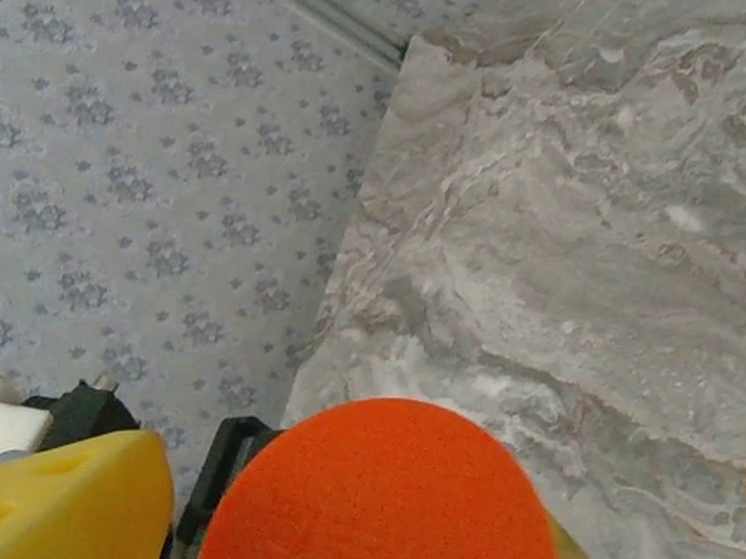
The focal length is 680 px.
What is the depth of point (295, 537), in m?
0.090
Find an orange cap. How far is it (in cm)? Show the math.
Location: (386, 509)
Endpoints: (218, 507), (542, 507)
Span in pixels = 542 − 218 = 324 px
True span ≈ 4.4 cm
Depth = focal length × true span / span in pixels = 680 × 4.4 / 324 = 9.2 cm
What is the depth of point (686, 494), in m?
0.384
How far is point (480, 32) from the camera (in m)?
0.748
